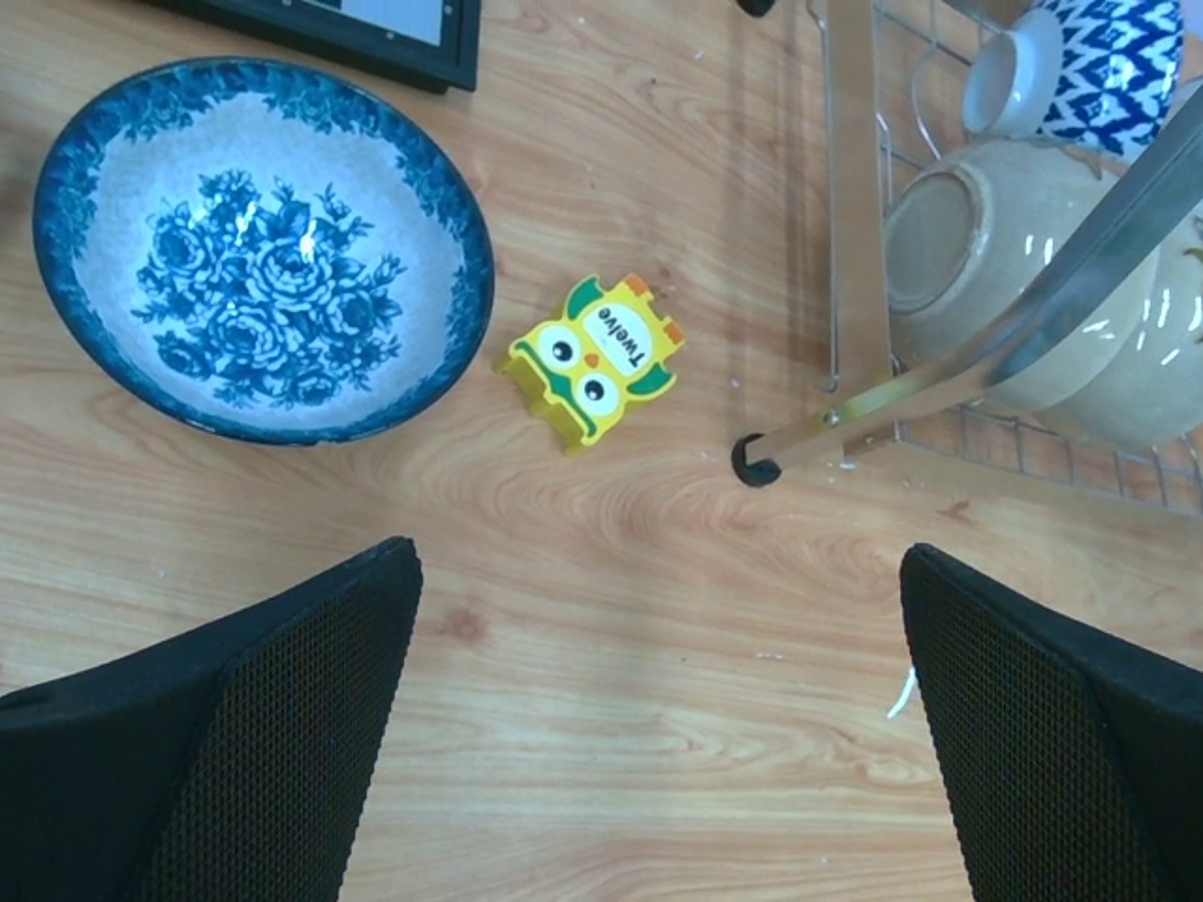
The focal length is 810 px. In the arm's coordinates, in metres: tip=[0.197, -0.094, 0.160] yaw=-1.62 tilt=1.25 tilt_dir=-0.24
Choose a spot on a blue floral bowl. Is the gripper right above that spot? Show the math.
Blue floral bowl: at (265, 258)
Spot straight below the gripper: (438, 638)
Gap right in the picture ≈ -0.075 m
Gap up in the picture ≈ 0.116 m
Picture right, in the arm's axes = (cos(yaw), sin(yaw)) = (cos(-1.62), sin(-1.62)) = (-0.049, -0.999)
Picture up, in the arm's axes = (-sin(yaw), cos(yaw)) = (0.999, -0.049)
Move = gap right × picture right + gap up × picture up = -0.075 × (-0.049, -0.999) + 0.116 × (0.999, -0.049) = (0.120, 0.069) m
Target = tip + move = (0.197, -0.094) + (0.120, 0.069) = (0.317, -0.025) m
Length of the move = √(0.120² + 0.069²) = 0.138 m
Lined up (within 0.02 m)? 0.138 ≥ 0.02, so no
